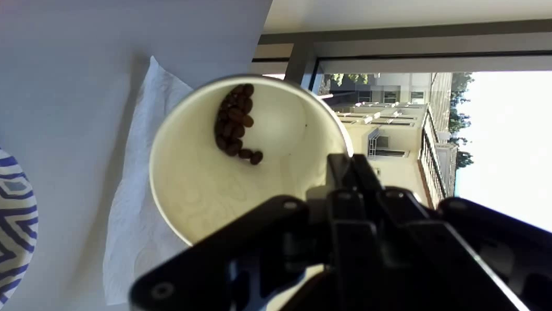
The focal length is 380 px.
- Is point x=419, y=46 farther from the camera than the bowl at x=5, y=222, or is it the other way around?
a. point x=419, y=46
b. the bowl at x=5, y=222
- a. point x=419, y=46
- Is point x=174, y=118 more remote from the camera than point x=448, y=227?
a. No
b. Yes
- b. Yes
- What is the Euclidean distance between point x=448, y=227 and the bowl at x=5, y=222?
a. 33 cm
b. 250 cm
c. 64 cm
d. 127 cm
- a. 33 cm
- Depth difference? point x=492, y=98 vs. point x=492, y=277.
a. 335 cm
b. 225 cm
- a. 335 cm
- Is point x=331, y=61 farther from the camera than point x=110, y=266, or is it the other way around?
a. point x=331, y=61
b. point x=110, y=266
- a. point x=331, y=61
